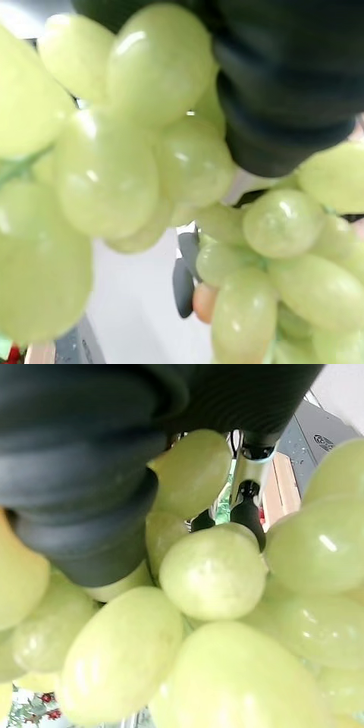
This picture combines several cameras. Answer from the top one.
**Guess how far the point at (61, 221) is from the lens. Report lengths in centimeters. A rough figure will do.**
6cm.

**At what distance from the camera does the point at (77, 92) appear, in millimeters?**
82mm.

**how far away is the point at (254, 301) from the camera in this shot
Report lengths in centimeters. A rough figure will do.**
8cm.

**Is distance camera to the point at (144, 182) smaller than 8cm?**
Yes.

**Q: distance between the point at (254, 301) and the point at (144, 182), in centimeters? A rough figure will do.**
6cm.

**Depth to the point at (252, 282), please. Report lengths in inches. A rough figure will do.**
3in.

